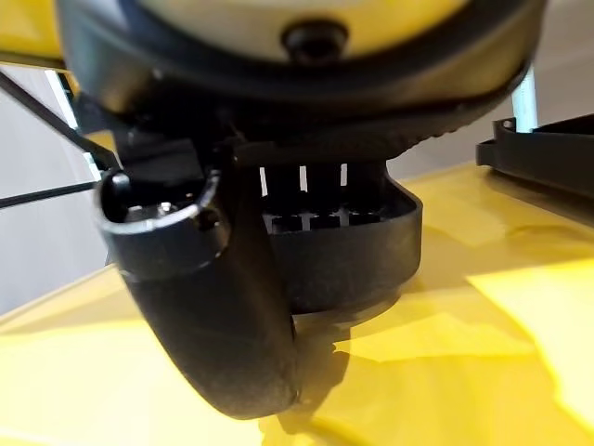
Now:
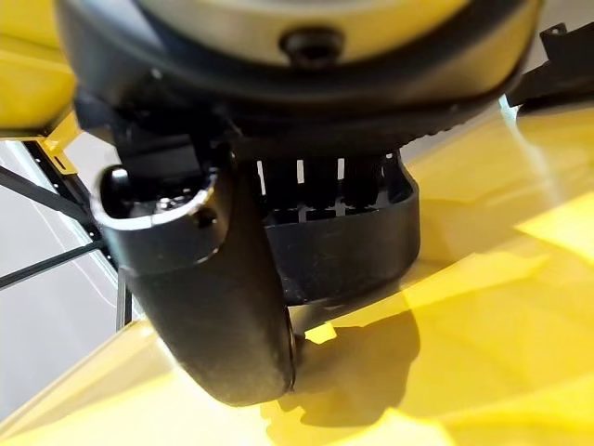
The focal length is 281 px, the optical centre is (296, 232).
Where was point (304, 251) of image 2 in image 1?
moved
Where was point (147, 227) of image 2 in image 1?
moved
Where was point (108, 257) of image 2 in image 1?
hidden
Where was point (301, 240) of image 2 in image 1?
moved
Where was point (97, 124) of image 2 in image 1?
on the gripper
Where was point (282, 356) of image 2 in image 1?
on the gripper
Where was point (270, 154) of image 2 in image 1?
on the gripper
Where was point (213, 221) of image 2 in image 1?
on the gripper
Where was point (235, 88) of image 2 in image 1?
on the gripper
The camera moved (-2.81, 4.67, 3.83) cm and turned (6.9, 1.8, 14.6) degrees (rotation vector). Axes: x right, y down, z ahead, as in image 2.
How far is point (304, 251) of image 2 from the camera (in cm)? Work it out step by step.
Same point in image 1: it moved, so can't triangulate
Estimated depth ≈ 10.4 cm
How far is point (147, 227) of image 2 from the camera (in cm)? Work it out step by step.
Same point in image 1: it moved, so can't triangulate
Estimated depth ≈ 5.0 cm
